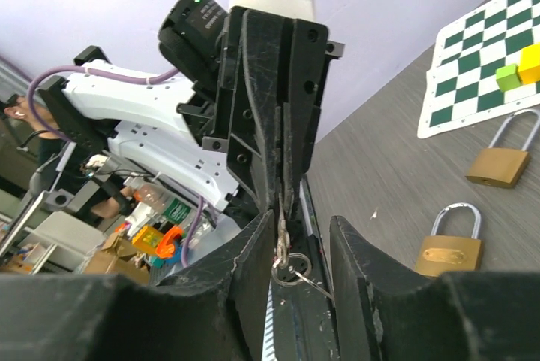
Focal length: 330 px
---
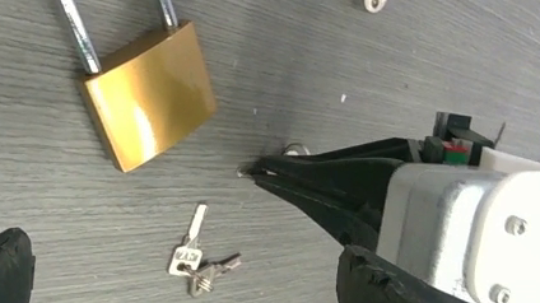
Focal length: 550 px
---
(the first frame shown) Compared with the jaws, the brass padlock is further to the right in the image.
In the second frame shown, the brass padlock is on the left.
